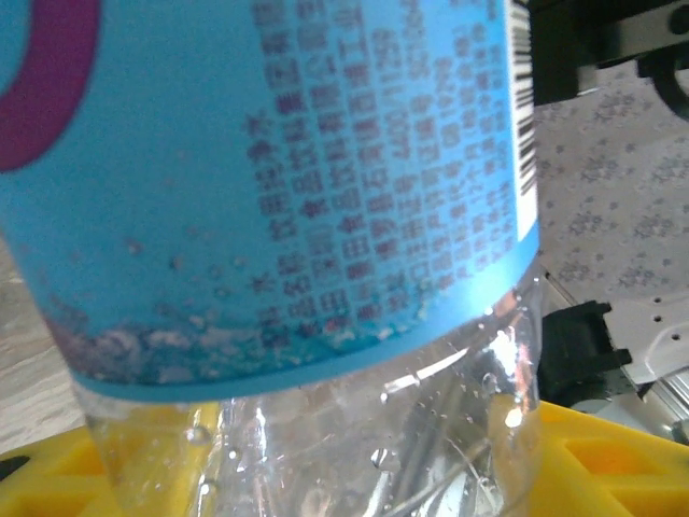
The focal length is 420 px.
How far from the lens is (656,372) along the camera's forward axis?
0.343 m

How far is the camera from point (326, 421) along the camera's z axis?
0.209 ft

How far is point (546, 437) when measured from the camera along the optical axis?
6.9cm

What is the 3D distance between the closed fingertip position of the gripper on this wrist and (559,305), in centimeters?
66.9

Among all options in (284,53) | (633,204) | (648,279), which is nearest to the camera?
(284,53)

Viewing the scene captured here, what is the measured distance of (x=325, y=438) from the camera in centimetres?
6.4

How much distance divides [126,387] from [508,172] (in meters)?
0.060

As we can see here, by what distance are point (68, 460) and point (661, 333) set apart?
40.4cm

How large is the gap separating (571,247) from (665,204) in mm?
138

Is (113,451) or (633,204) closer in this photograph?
(113,451)

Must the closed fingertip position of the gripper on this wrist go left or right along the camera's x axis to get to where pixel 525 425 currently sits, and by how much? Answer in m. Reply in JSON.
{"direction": "right", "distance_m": 0.028}

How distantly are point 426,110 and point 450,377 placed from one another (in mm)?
40

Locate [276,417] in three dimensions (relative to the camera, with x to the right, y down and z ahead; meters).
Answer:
(-0.011, 0.024, 0.063)

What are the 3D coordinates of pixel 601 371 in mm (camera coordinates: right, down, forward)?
(210, 93, 349)

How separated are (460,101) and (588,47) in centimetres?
8.3

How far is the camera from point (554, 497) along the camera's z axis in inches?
2.44

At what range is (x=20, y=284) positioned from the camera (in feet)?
0.889

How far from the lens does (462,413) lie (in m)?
0.068

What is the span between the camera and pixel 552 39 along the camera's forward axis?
11.0 centimetres

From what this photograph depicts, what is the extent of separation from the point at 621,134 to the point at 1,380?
703mm

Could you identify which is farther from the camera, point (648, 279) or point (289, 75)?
point (648, 279)

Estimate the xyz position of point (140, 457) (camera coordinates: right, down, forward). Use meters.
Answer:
(-0.031, 0.029, 0.062)

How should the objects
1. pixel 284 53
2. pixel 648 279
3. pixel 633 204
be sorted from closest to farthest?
1. pixel 284 53
2. pixel 633 204
3. pixel 648 279

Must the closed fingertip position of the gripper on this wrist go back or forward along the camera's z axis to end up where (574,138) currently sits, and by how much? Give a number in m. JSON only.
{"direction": "forward", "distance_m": 0.508}

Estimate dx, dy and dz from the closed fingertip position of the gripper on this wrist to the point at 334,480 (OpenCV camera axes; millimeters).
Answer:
(-4, 0, -27)

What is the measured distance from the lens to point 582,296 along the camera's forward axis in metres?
0.706

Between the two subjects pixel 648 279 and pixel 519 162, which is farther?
pixel 648 279
